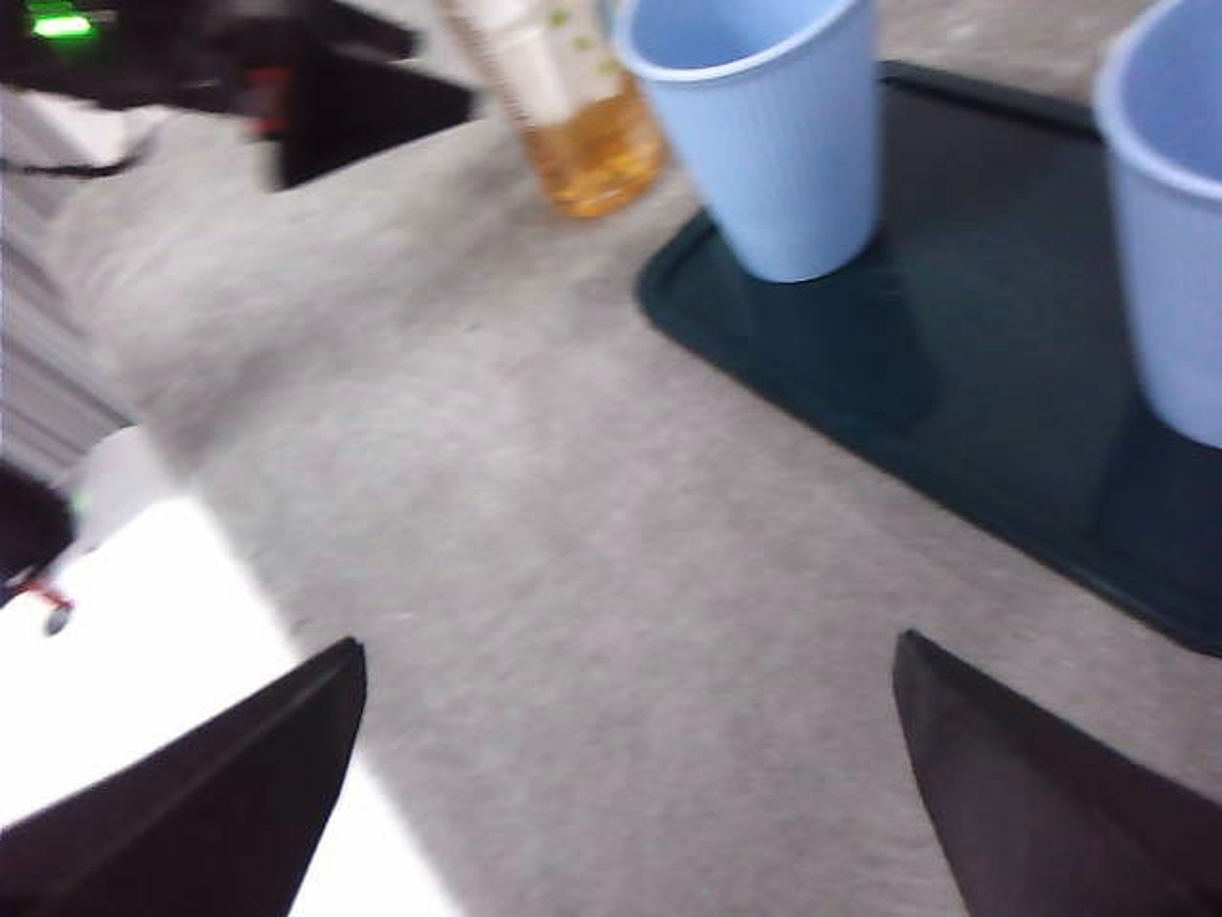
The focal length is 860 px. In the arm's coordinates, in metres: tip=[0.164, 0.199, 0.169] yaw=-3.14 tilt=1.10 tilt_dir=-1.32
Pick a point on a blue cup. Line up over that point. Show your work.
Blue cup: at (1159, 85)
Going straight down, the gripper lands at: (865, 884)
Error right in the image ≈ 0.118 m
Error up in the image ≈ 0.148 m
Image right, in the arm's axes = (cos(yaw), sin(yaw)) = (cos(-3.14), sin(-3.14)) = (-1.000, -0.002)
Image up, in the arm's axes = (-sin(yaw), cos(yaw)) = (0.002, -1.000)
Move = error right × image right + error up × image up = 0.118 × (-1.000, -0.002) + 0.148 × (0.002, -1.000) = (-0.118, -0.148) m
Goal = tip + move = (0.164, 0.199) + (-0.118, -0.148) = (0.046, 0.051) m
Distance to move = √((-0.118)² + (-0.148)²) = 0.189 m
Lined up before moving (within 0.02 m)? 0.189 ≥ 0.02, so no
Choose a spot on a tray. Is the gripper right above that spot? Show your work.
Tray: at (961, 354)
Going straight down, the gripper lands at: (865, 884)
Error right in the image ≈ 0.062 m
Error up in the image ≈ 0.159 m
Image right, in the arm's axes = (cos(yaw), sin(yaw)) = (cos(-3.14), sin(-3.14)) = (-1.000, -0.002)
Image up, in the arm's axes = (-sin(yaw), cos(yaw)) = (0.002, -1.000)
Move = error right × image right + error up × image up = 0.062 × (-1.000, -0.002) + 0.159 × (0.002, -1.000) = (-0.062, -0.159) m
Goal = tip + move = (0.164, 0.199) + (-0.062, -0.159) = (0.102, 0.040) m
Distance to move = √((-0.062)² + (-0.159)²) = 0.171 m
Lined up (within 0.02 m)? 0.171 ≥ 0.02, so no
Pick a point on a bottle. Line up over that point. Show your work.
Bottle: at (596, 148)
Going straight down, the gripper lands at: (865, 884)
Error right in the image ≈ -0.060 m
Error up in the image ≈ 0.298 m
Image right, in the arm's axes = (cos(yaw), sin(yaw)) = (cos(-3.14), sin(-3.14)) = (-1.000, -0.002)
Image up, in the arm's axes = (-sin(yaw), cos(yaw)) = (0.002, -1.000)
Move = error right × image right + error up × image up = -0.060 × (-1.000, -0.002) + 0.298 × (0.002, -1.000) = (0.061, -0.298) m
Goal = tip + move = (0.164, 0.199) + (0.061, -0.298) = (0.225, -0.099) m
Distance to move = √(0.061² + (-0.298)²) = 0.304 m
Lined up before moving (within 0.02 m)? 0.304 ≥ 0.02, so no
